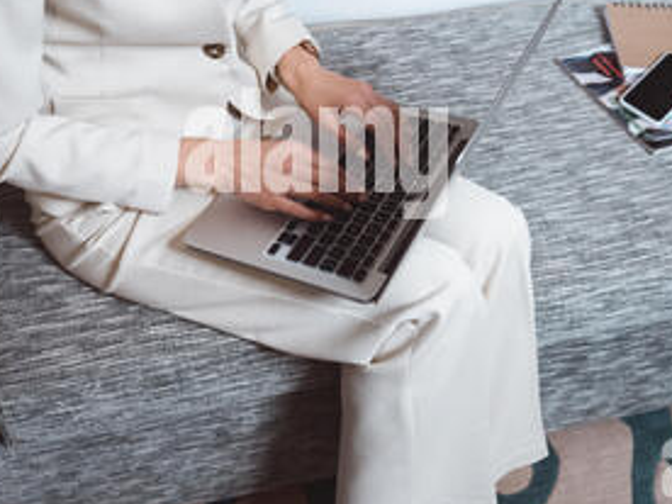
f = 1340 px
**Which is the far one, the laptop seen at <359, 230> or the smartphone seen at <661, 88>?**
the smartphone

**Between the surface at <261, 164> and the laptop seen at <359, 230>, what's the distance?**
13 cm

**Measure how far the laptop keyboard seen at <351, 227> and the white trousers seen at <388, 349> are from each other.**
14 cm

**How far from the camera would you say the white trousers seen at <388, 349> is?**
145 cm

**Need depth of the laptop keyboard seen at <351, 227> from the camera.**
146 cm

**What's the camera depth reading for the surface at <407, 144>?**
156 cm

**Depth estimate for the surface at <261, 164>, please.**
148 cm

